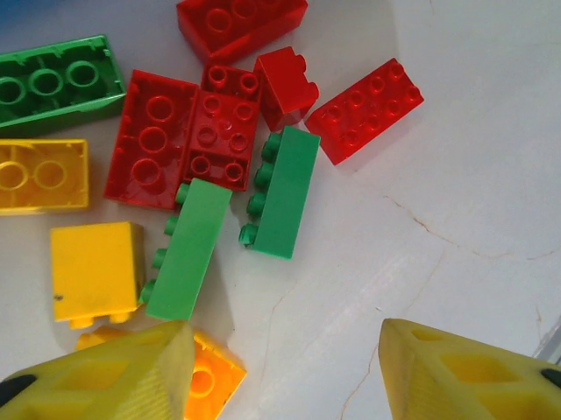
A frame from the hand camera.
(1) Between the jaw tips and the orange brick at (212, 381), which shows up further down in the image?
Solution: The orange brick at (212, 381).
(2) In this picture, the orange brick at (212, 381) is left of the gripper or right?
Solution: Left.
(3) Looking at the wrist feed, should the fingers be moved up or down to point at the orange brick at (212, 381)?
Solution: Down.
